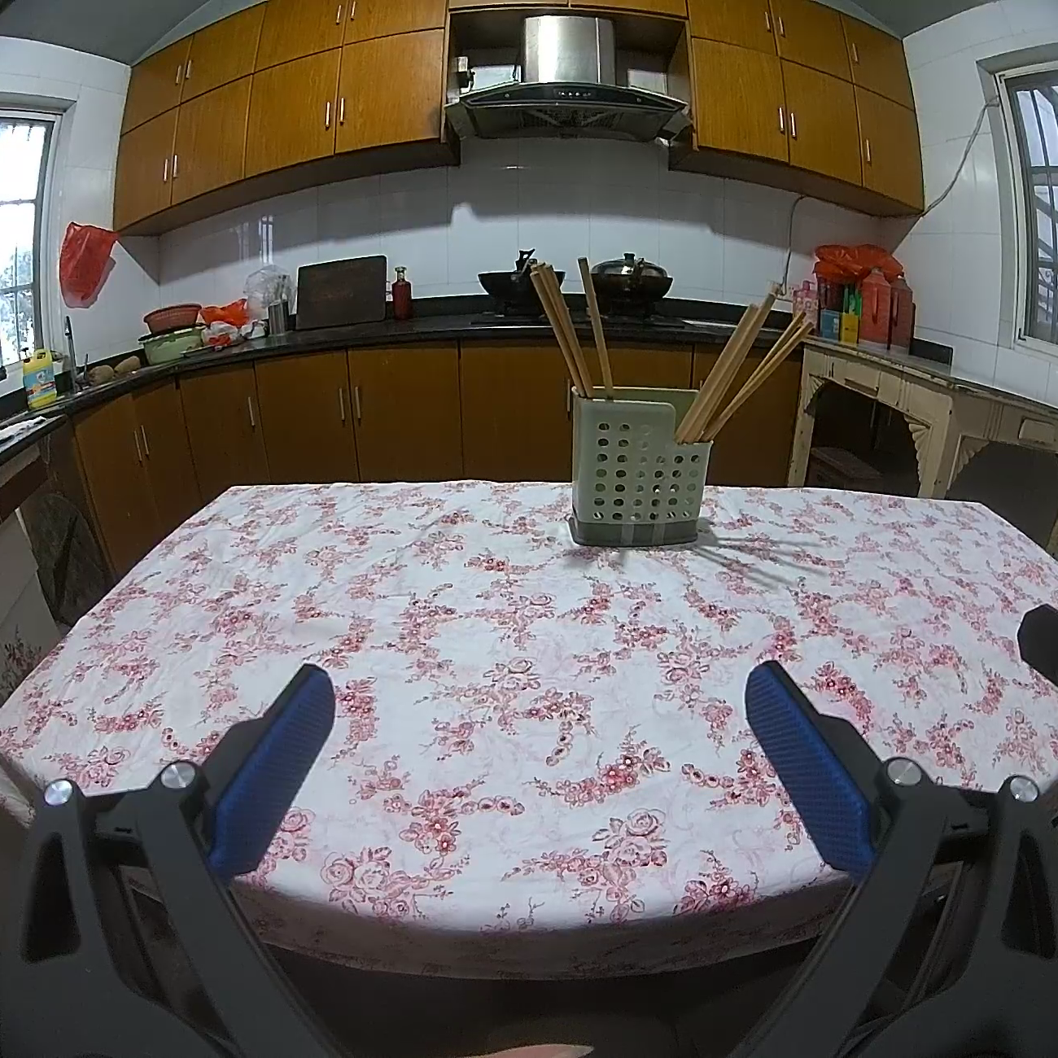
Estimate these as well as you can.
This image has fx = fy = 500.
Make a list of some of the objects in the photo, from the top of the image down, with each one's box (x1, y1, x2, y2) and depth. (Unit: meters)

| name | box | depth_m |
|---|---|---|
| wooden cabinet | [460, 342, 572, 482] | 1.617 |
| wooden cabinet | [348, 344, 463, 482] | 1.573 |
| wooden cabinet | [693, 348, 802, 487] | 1.651 |
| wooden cabinet | [254, 351, 358, 483] | 1.557 |
| wooden cabinet | [179, 365, 269, 503] | 1.565 |
| wooden cabinet | [133, 379, 202, 538] | 1.398 |

